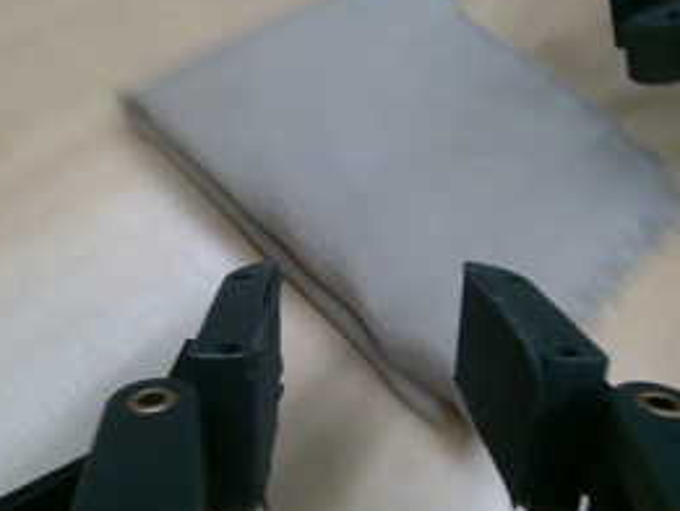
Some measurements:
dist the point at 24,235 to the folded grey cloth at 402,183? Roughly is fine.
4 inches
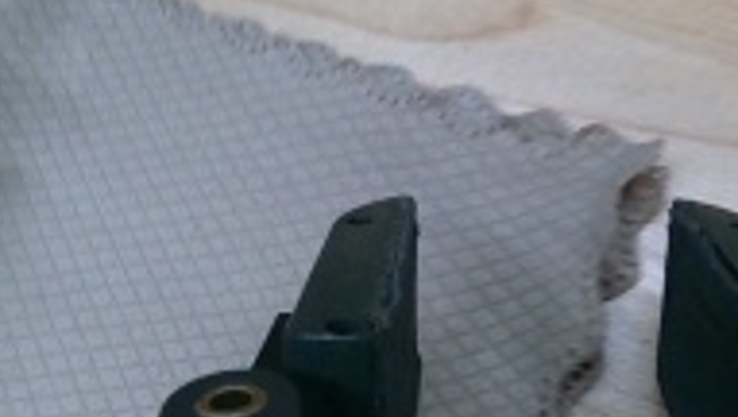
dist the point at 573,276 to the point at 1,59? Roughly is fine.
4 inches
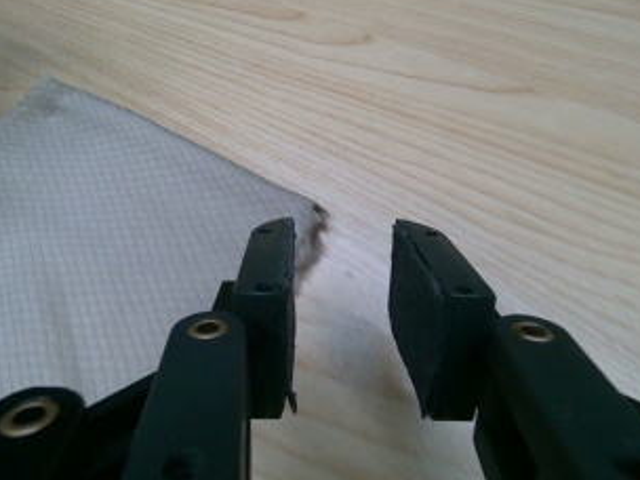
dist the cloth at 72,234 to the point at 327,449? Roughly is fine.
4 inches
